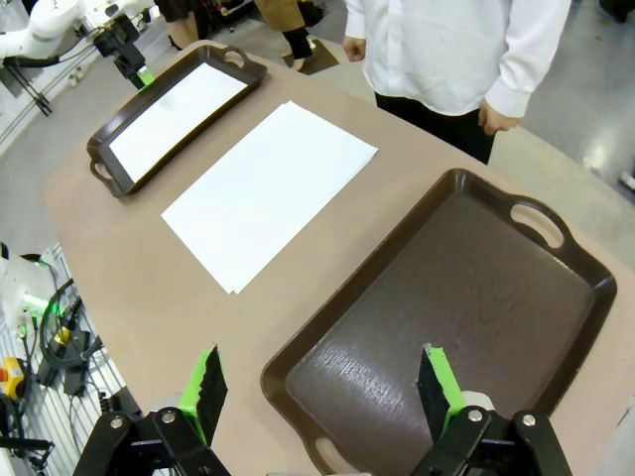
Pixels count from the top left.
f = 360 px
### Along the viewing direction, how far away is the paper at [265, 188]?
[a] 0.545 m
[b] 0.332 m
[a]

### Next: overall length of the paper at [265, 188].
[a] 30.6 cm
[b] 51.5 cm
[a]

